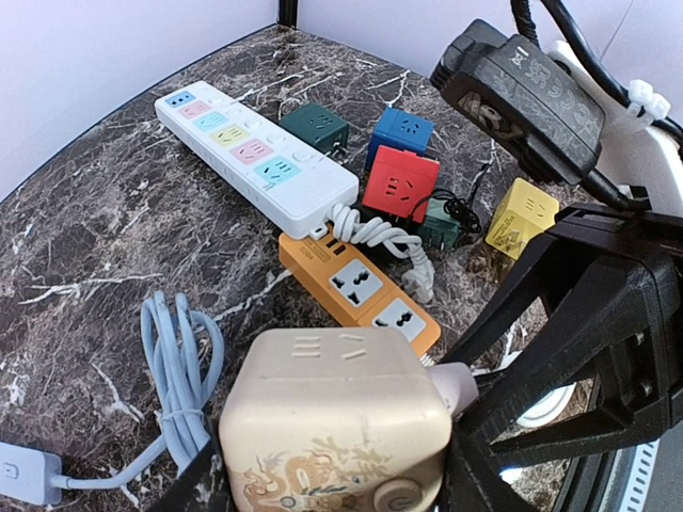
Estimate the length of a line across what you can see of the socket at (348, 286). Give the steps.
Actual size ≈ 14.1 cm
Edge pixels: (297, 240), (423, 353)
Size in pixels = √((423 − 297)² + (353 − 240)²) = 169 px
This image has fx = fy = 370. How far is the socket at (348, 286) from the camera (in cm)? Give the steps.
Depth = focal length × actual size ÷ size in pixels = 370 × 14.1 ÷ 169 = 30.9 cm
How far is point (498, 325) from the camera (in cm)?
12.8
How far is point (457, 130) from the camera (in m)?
0.486
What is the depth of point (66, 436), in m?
0.227
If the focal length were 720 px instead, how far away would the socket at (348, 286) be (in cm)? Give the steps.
Depth = focal length × actual size ÷ size in pixels = 720 × 14.1 ÷ 169 = 60.1 cm
